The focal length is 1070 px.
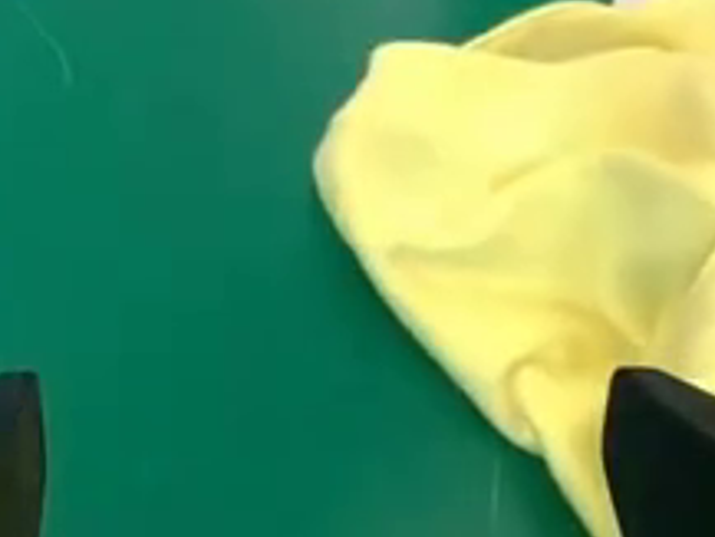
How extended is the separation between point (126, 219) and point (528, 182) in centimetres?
9.7

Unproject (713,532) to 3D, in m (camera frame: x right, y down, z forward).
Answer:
(0.028, 0.021, 0.092)

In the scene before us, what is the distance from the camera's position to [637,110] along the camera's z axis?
235 millimetres

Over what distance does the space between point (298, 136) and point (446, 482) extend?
0.331 feet

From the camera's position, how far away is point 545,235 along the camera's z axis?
0.230m

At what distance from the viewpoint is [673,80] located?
234 mm

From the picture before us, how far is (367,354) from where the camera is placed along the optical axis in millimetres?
242

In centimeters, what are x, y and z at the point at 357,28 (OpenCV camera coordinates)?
(-0.1, -6.8, 30.6)

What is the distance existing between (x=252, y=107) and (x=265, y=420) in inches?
3.68

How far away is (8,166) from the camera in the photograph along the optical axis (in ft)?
0.873

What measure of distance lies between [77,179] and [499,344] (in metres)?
0.113

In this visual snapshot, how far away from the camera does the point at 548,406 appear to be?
0.222m

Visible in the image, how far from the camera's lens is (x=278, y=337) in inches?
9.59

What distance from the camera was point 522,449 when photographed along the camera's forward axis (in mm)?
232

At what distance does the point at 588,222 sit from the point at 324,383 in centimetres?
6.5

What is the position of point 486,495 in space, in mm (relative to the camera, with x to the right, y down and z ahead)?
(25, 46, 225)

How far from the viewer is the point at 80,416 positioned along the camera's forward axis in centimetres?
22.7
